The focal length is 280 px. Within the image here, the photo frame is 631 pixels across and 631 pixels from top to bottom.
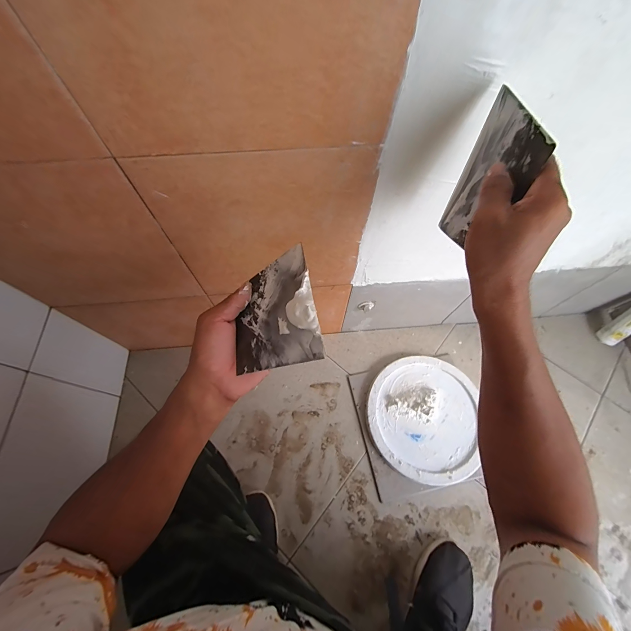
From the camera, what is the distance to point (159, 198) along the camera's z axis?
0.338 meters

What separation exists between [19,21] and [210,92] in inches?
5.03

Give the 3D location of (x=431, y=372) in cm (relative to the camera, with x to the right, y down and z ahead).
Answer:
(31.6, 15.6, 76.5)

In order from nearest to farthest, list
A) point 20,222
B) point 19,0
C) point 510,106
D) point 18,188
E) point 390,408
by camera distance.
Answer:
point 19,0, point 510,106, point 18,188, point 20,222, point 390,408

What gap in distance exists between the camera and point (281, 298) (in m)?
0.296

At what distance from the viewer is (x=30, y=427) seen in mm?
517

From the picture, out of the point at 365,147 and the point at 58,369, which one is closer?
the point at 365,147

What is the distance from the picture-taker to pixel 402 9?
214 mm

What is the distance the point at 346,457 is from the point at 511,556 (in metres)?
0.487

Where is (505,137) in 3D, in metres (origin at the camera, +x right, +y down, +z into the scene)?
(0.173, -0.163, 0.257)

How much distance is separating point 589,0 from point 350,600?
0.922m

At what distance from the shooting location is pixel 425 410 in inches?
26.90

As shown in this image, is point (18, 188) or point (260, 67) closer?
point (260, 67)

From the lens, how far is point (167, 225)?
38.0 cm

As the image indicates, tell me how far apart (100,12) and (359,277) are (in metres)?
0.455

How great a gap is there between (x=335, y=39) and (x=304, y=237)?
0.232 metres

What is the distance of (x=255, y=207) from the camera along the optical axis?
36.7 cm

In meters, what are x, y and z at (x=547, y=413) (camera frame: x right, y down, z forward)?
(0.207, 0.087, 0.251)

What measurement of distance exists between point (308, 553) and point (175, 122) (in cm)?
79.8

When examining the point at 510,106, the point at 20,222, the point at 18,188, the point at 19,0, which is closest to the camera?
the point at 19,0

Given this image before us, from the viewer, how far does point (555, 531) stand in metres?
0.246

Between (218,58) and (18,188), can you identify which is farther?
(18,188)

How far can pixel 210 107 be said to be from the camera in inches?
10.21
